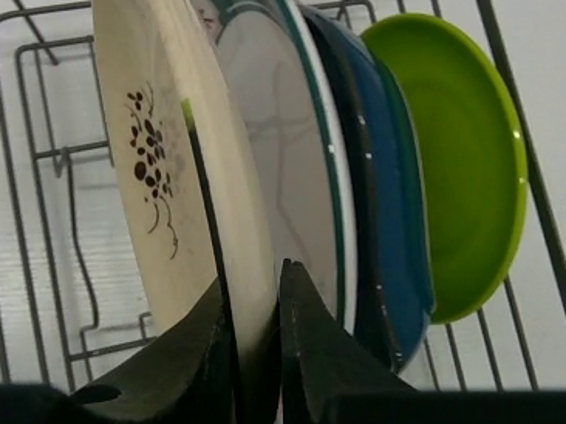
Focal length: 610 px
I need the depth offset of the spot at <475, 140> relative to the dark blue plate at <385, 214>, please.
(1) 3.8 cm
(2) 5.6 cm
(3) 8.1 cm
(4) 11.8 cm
1
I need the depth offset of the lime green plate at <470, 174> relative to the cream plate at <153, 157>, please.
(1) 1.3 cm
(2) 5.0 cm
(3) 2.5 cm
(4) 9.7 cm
2
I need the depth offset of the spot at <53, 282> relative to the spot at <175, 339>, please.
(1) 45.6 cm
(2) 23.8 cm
2
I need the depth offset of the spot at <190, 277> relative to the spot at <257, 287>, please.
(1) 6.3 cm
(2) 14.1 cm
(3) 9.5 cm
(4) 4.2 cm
3
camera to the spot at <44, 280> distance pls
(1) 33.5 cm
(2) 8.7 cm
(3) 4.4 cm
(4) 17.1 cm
1
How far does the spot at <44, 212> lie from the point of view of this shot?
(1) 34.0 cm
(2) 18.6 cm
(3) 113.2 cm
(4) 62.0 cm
1
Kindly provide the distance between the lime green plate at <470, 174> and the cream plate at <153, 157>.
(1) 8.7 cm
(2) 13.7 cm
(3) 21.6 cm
2
